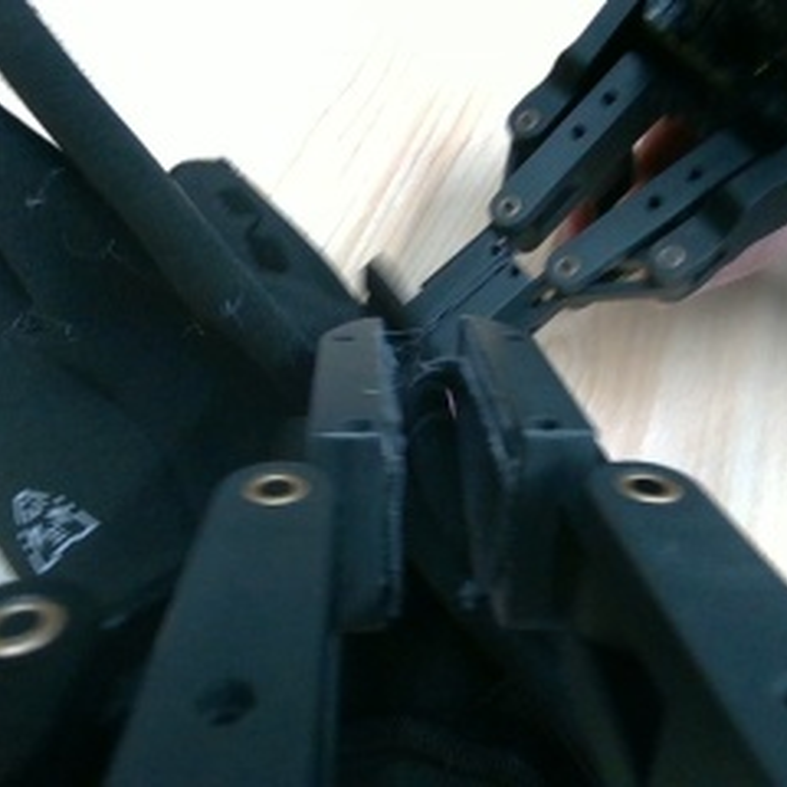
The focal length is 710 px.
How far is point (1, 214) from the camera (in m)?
0.17
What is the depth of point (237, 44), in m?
0.24
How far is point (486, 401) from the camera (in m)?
0.10
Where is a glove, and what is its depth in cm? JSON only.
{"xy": [96, 316], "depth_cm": 16.7}
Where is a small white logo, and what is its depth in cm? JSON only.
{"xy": [57, 523], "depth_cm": 14.1}
